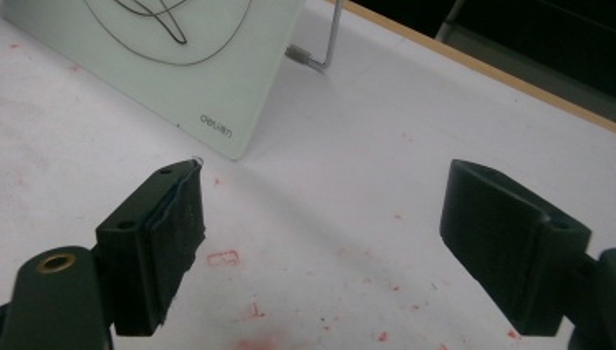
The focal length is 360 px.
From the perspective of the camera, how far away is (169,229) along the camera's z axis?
0.08 metres

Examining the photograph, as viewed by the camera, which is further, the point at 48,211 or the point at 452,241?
the point at 48,211

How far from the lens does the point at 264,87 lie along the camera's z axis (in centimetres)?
19.2

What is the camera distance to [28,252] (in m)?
0.14

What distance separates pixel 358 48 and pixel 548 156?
193 millimetres

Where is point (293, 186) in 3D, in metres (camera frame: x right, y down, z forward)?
(-0.008, 0.007, 0.204)

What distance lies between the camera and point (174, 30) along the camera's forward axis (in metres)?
0.20

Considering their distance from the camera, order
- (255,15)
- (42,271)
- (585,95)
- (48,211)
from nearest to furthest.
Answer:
(42,271), (48,211), (255,15), (585,95)

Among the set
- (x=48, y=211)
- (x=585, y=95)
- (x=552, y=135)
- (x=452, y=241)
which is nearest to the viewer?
(x=452, y=241)

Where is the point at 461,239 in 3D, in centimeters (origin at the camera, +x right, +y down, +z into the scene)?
(3.9, 1.7, 9.4)

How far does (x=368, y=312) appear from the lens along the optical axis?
0.16 meters

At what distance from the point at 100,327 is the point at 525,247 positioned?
7.8 centimetres

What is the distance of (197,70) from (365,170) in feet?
0.39

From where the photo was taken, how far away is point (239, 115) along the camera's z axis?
20.1 centimetres

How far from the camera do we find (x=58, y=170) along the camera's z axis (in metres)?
0.17

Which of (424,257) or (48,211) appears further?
(424,257)

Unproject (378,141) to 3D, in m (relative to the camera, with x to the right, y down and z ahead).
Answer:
(0.049, -0.023, 0.255)

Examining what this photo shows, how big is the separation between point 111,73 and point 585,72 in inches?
64.82

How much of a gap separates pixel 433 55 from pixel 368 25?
0.261 feet

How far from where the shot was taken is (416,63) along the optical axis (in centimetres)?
36.9

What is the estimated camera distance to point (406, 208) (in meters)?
0.22

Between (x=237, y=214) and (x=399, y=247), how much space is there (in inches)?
3.43

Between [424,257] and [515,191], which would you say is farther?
[424,257]
